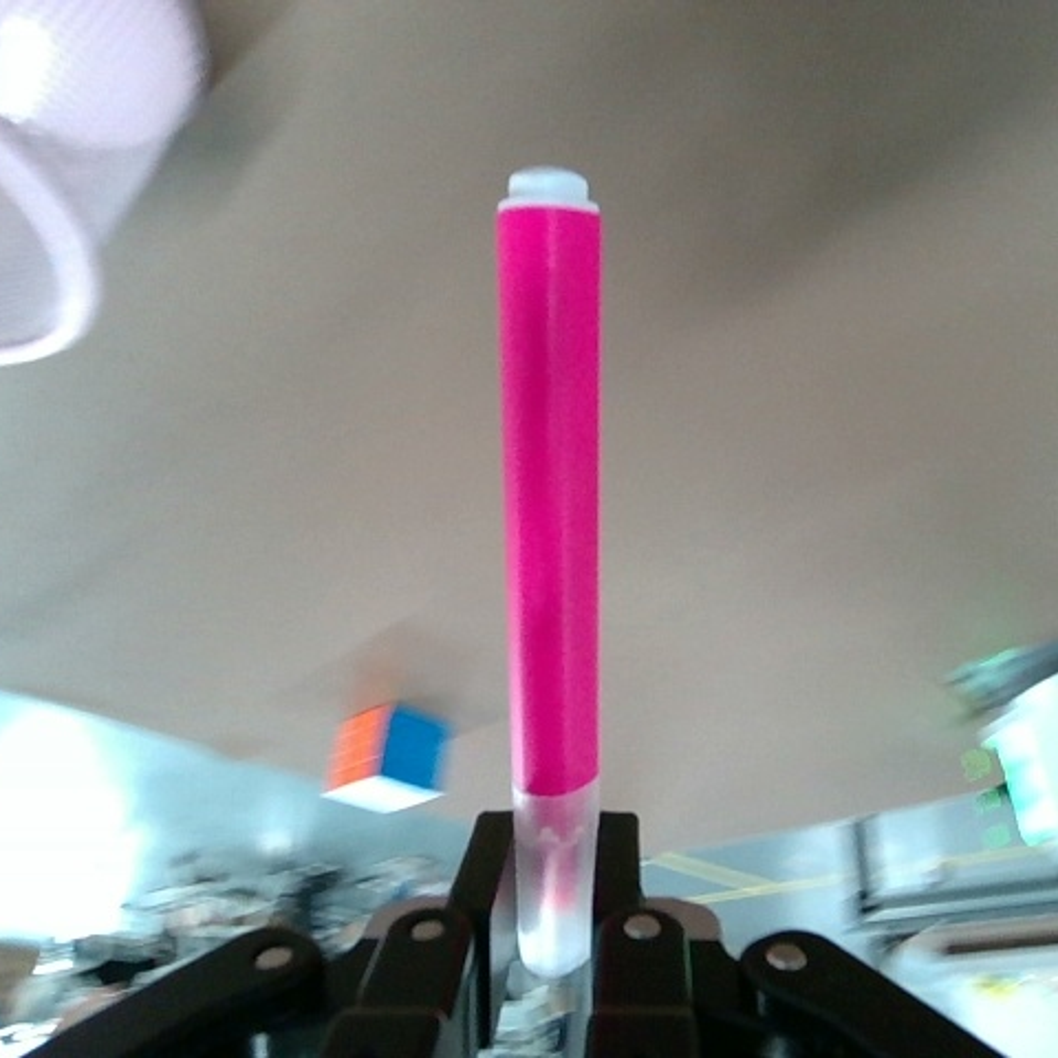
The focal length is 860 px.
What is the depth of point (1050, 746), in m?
0.538
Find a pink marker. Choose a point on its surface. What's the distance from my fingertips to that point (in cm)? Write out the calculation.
Where the fingertips would meet: at (555, 861), depth ≈ 16.4 cm
Pink marker: at (552, 488), depth ≈ 11.5 cm
Ahead = object depth − fingertip depth = 11.5 − 16.4 = -4.9 cm
Right of the fingertips ≈ 0.3 cm
Down from the fingertips ≈ -6.9 cm
Straight-line distance = √(ahead² + right² + down²) = √((-4.9)² + 0.3² + (-6.9)²) = 8.5 cm
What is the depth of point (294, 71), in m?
0.248
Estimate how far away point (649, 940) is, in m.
0.114
